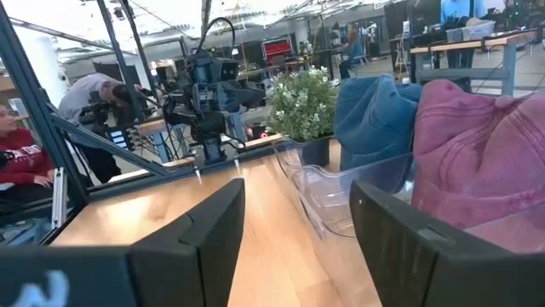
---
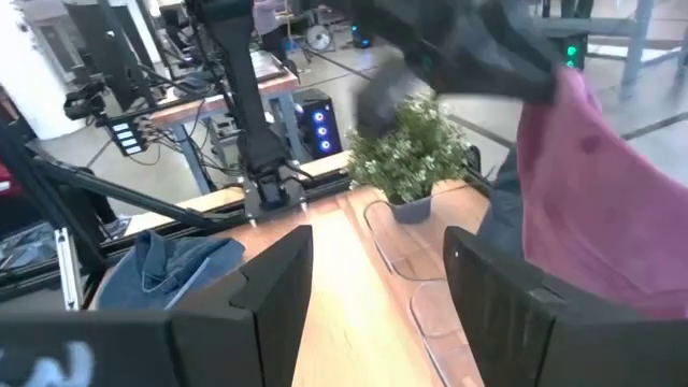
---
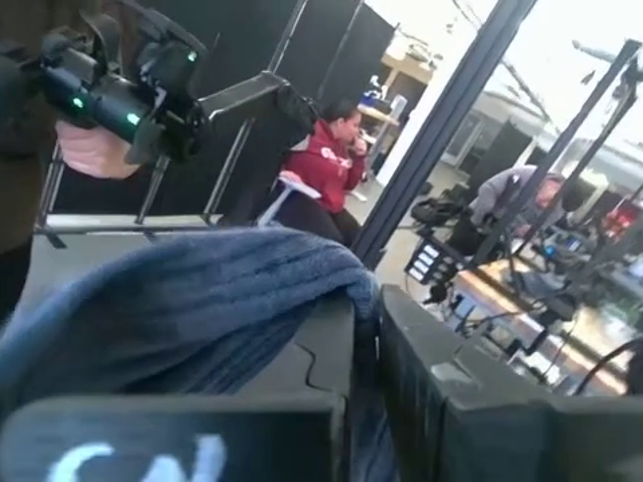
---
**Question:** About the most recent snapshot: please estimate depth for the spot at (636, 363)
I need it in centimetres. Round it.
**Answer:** 55

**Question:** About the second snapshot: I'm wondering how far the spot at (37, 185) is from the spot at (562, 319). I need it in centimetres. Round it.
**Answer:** 75

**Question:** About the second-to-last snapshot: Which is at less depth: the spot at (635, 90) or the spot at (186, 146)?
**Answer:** spot at (186, 146)

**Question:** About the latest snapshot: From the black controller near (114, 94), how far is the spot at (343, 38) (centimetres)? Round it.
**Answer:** 283

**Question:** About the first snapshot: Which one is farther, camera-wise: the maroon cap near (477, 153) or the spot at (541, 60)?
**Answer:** spot at (541, 60)

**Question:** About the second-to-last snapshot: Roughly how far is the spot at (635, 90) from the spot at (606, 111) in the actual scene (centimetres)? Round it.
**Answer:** 48

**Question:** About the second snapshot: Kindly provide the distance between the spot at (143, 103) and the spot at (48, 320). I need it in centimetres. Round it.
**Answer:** 232

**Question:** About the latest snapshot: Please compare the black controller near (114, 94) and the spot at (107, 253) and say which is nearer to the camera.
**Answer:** black controller near (114, 94)

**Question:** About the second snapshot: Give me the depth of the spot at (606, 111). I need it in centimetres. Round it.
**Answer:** 269

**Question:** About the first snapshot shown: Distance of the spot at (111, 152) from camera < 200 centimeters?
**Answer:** Yes.

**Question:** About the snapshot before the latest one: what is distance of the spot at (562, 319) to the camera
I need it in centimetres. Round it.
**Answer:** 6

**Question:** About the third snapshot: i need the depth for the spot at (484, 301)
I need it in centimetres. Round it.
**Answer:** 183

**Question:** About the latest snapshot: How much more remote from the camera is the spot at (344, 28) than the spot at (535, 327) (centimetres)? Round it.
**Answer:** 118

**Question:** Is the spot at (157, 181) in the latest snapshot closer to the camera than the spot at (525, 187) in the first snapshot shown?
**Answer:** No.

